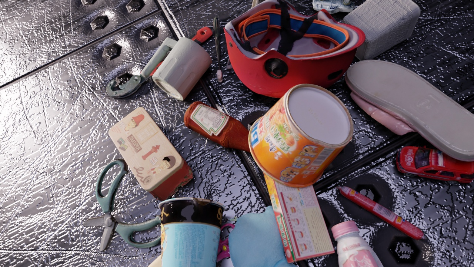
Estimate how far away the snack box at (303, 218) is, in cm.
56.2
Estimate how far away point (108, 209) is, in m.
0.61
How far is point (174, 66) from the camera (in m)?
0.67
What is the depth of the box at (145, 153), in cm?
64.5
